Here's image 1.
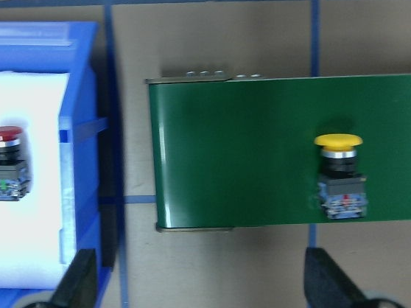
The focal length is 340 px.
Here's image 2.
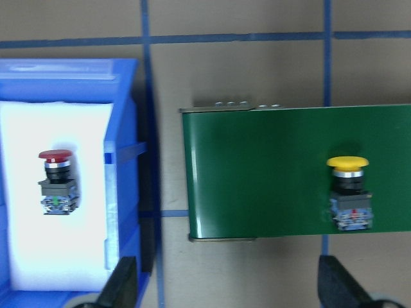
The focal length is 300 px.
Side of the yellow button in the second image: right.
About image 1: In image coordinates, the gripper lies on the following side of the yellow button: left.
